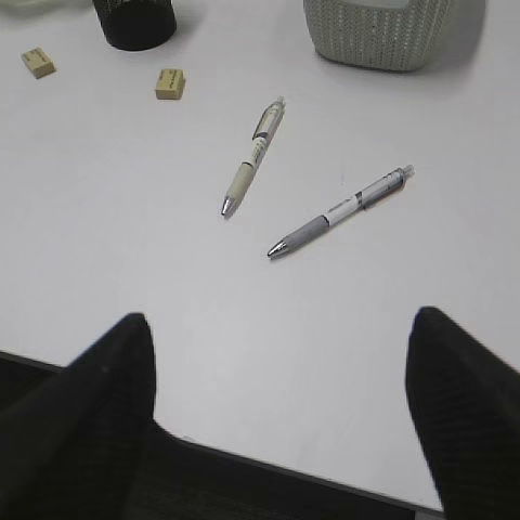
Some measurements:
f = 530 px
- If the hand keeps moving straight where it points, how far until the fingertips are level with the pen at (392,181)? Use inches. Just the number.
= 11.9
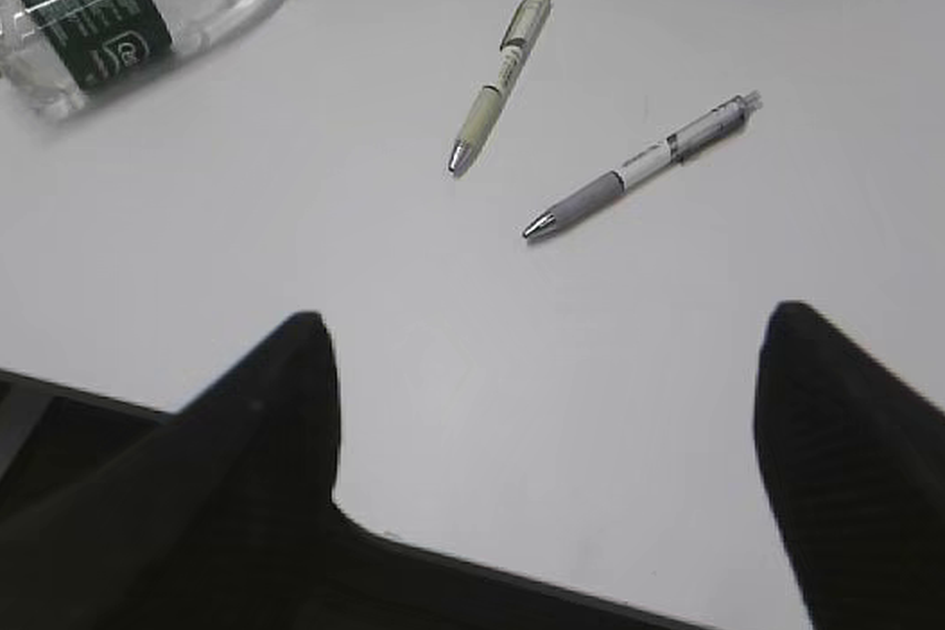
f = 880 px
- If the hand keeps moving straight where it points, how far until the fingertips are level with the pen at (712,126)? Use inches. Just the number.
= 11.9
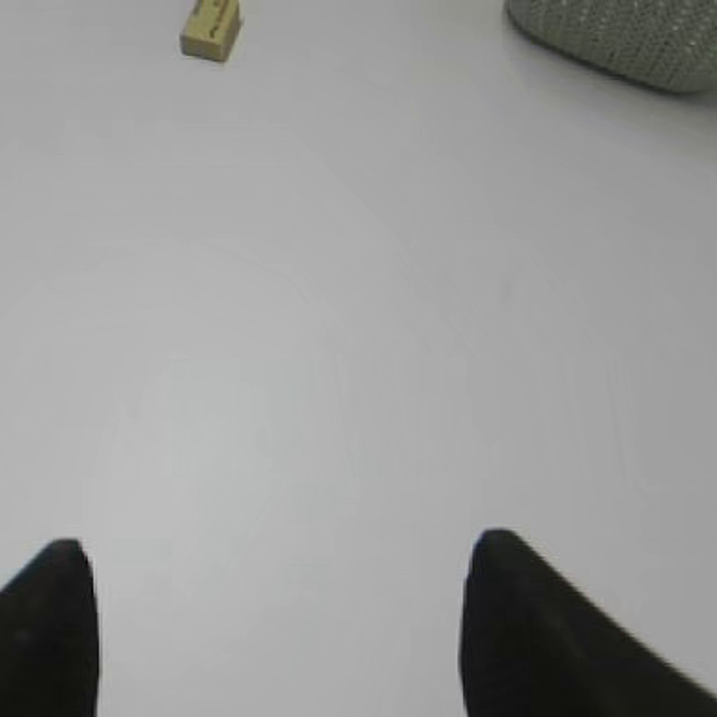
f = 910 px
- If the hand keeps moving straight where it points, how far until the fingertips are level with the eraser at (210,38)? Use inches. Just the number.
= 14.7
